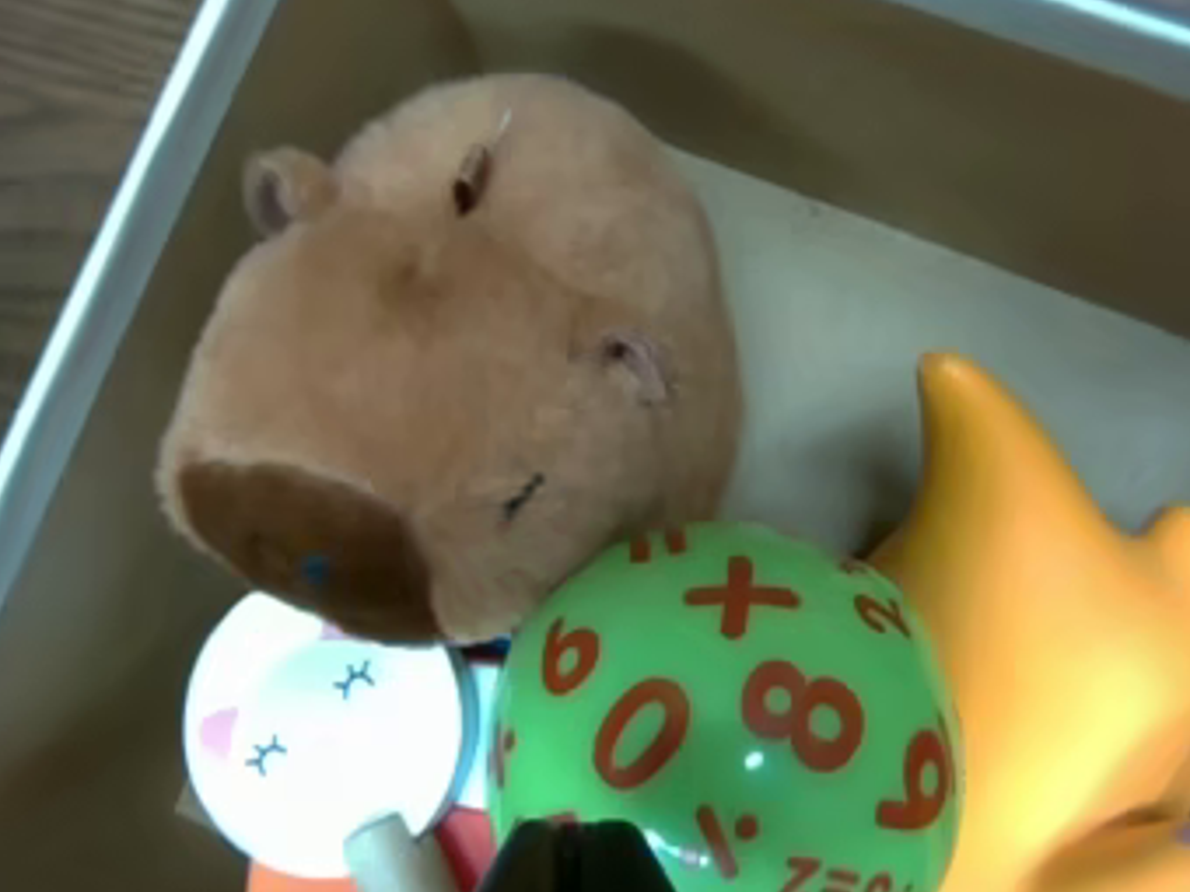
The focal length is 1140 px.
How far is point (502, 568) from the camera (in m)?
0.147
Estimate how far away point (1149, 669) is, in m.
0.165
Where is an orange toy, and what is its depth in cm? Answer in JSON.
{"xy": [1100, 631], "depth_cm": 16.7}
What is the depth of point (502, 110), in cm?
16.1
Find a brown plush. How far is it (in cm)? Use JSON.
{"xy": [453, 414], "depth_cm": 14.3}
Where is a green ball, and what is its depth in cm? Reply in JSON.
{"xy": [726, 711], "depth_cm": 13.0}
